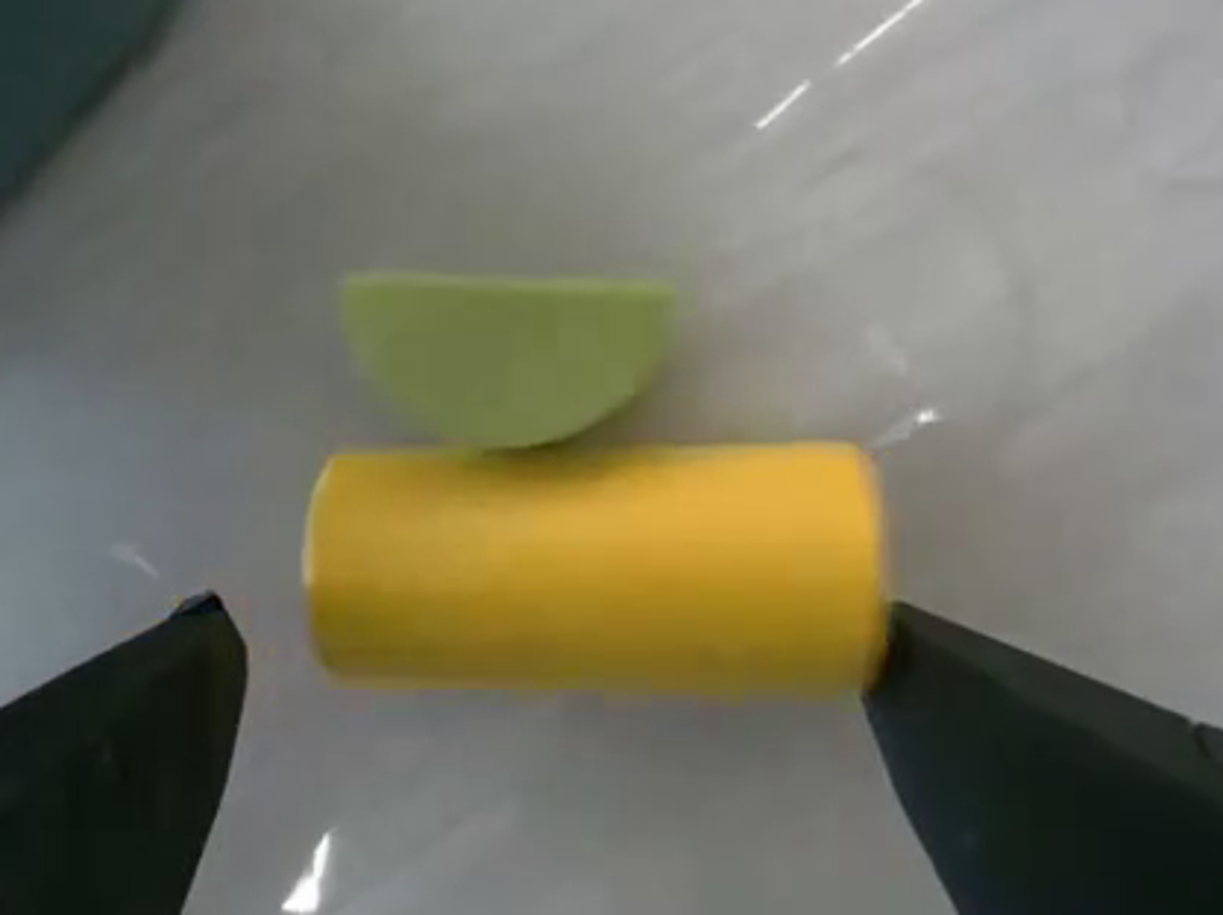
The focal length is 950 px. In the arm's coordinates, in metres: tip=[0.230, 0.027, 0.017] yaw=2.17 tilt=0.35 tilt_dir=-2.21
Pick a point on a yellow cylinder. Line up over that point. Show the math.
Yellow cylinder: at (596, 561)
Going straight down, the gripper lands at: (560, 640)
Offset right in the picture ≈ 0.004 m
Offset up in the picture ≈ 0.009 m
Picture right, in the arm's axes = (cos(yaw), sin(yaw)) = (cos(2.17), sin(2.17)) = (-0.564, 0.826)
Picture up, in the arm's axes = (-sin(yaw), cos(yaw)) = (-0.826, -0.564)
Move = offset right × picture right + offset up × picture up = 0.004 × (-0.564, 0.826) + 0.009 × (-0.826, -0.564) = (-0.010, -0.002) m
New position = tip + move = (0.230, 0.027) + (-0.010, -0.002) = (0.220, 0.025) m
Distance to move = √((-0.010)² + (-0.002)²) = 0.010 m
Already lined up (within 0.02 m)? 0.010 < 0.02, so yes
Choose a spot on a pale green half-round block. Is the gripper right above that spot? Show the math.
Pale green half-round block: at (502, 356)
Going straight down, the gripper lands at: (560, 640)
Offset right in the picture ≈ -0.006 m
Offset up in the picture ≈ 0.032 m
Picture right, in the arm's axes = (cos(yaw), sin(yaw)) = (cos(2.17), sin(2.17)) = (-0.564, 0.826)
Picture up, in the arm's axes = (-sin(yaw), cos(yaw)) = (-0.826, -0.564)
Move = offset right × picture right + offset up × picture up = -0.006 × (-0.564, 0.826) + 0.032 × (-0.826, -0.564) = (-0.023, -0.023) m
New position = tip + move = (0.230, 0.027) + (-0.023, -0.023) = (0.207, 0.004) m
Distance to move = √((-0.023)² + (-0.023)²) = 0.033 m
Lined up (within 0.02 m)? 0.033 ≥ 0.02, so no
